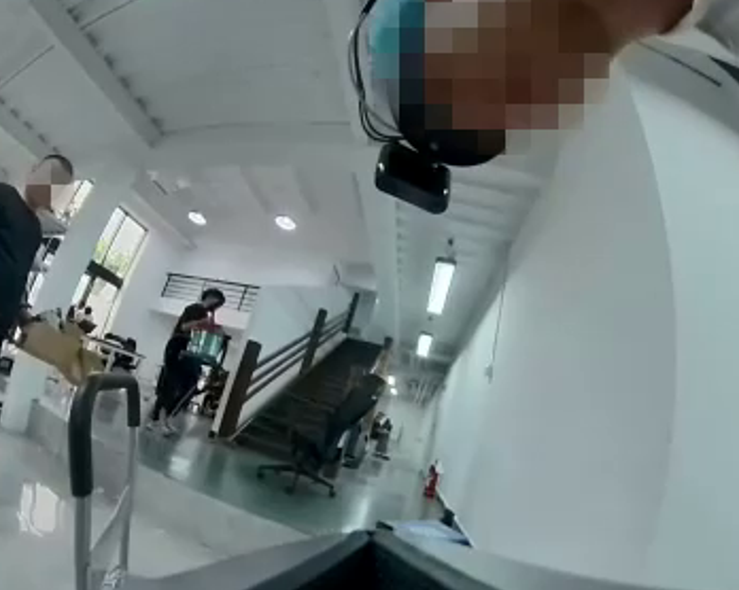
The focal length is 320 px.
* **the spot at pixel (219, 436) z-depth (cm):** 317.5
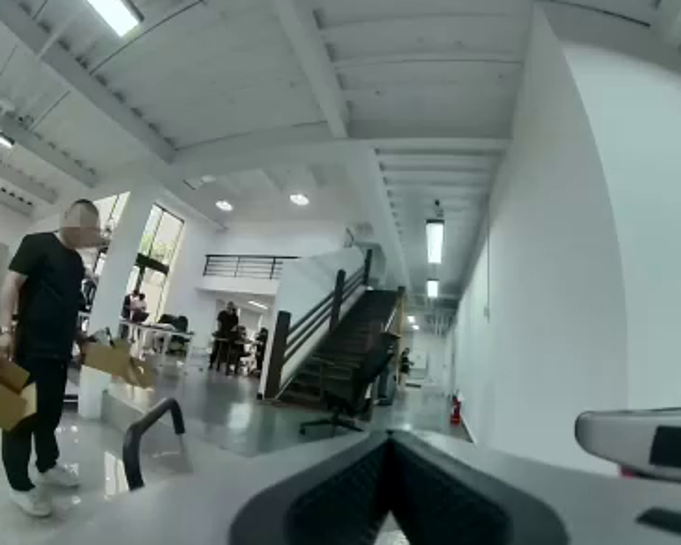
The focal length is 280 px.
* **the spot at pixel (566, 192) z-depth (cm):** 82.1
